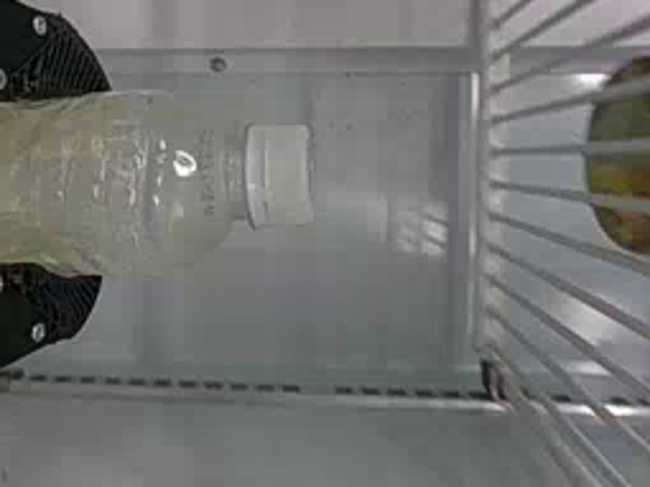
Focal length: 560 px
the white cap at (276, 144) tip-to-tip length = 0.03 metres
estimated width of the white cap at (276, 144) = 0.02 metres
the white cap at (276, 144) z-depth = 0.16 metres
